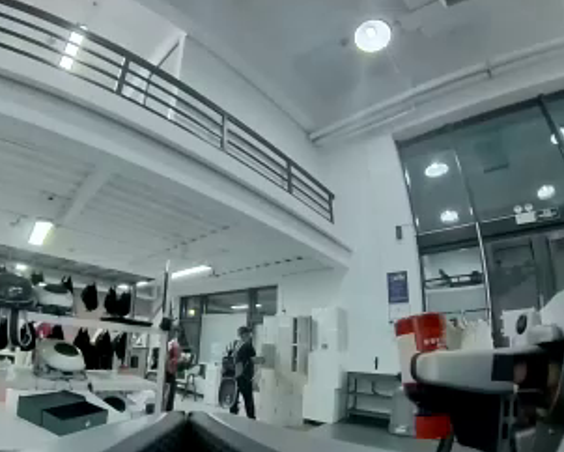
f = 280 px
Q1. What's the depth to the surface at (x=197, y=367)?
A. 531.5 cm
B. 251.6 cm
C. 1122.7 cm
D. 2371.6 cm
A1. A

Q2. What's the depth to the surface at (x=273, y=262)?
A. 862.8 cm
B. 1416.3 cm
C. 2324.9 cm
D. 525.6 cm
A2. D

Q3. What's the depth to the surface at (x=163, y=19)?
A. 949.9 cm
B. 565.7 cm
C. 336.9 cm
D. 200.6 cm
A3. C

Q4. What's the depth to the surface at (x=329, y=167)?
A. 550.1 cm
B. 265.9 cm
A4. A

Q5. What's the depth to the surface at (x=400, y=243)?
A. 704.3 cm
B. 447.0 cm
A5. B

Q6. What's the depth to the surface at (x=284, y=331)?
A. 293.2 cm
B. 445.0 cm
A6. B

